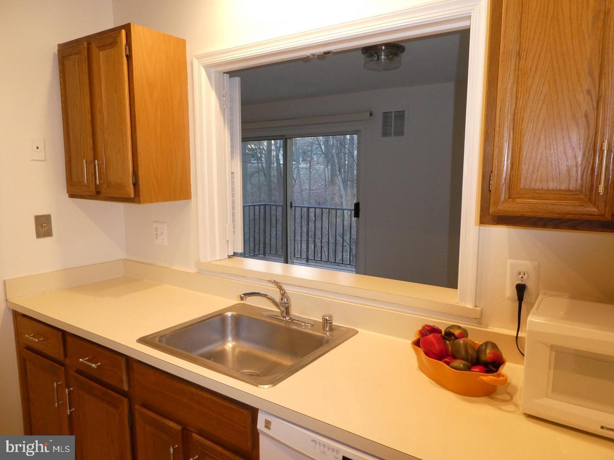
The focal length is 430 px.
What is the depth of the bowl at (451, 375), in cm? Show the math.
Endpoints: (412, 350), (507, 379)
Actual size ~ 29.6 cm
Apparent size = sqrt((507 - 412)**2 + (379 - 350)**2) = 99 px
Depth = focal length * actual size / apparent size = 430 * 29.6 / 99 = 128.6 cm
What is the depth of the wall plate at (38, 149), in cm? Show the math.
Endpoints: (37, 137), (38, 161)
Actual size ~ 11.5 cm
Apparent size = sqrt((38 - 37)**2 + (161 - 137)**2) = 24 px
Depth = focal length * actual size / apparent size = 430 * 11.5 / 24 = 206.0 cm
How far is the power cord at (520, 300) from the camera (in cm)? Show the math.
Endpoints: (520, 282), (520, 355)
Actual size ~ 22.5 cm
Apparent size = 355 - 282 = 73 px
Depth = focal length * actual size / apparent size = 430 * 22.5 / 73 = 132.5 cm
